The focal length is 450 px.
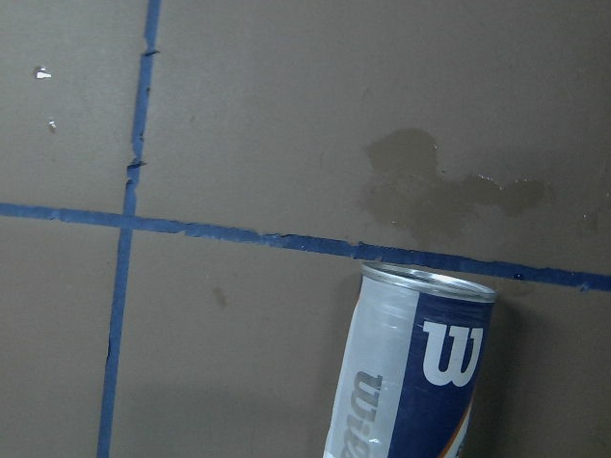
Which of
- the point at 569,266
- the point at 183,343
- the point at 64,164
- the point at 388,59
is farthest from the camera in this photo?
the point at 64,164

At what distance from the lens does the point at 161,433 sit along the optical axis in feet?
1.073

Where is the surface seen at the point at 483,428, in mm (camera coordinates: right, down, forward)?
(114, 127, 285)

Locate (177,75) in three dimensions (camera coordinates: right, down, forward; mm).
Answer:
(-94, -113, 330)

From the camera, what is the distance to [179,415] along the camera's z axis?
1.065 ft

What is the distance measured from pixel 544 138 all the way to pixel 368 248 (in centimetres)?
13.0

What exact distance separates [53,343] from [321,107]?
271mm

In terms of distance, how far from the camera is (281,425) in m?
0.310

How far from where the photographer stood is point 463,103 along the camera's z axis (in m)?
0.291

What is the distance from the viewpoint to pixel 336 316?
0.304 metres

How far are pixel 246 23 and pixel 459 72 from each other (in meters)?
0.152

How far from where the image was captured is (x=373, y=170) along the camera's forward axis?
30.2cm

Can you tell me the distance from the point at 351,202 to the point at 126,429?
23.6 cm

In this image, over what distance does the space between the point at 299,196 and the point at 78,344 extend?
0.204 meters

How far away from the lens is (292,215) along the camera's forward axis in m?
0.311

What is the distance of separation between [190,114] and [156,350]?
6.88 inches

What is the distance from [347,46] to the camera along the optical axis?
1.007 feet

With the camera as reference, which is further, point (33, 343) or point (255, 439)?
point (33, 343)

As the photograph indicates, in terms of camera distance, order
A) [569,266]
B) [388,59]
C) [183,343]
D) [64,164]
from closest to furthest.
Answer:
[569,266] < [388,59] < [183,343] < [64,164]

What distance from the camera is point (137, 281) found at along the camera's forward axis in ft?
1.093

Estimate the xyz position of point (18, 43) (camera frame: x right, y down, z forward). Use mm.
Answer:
(-229, -148, 357)

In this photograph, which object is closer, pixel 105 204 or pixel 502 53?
pixel 502 53
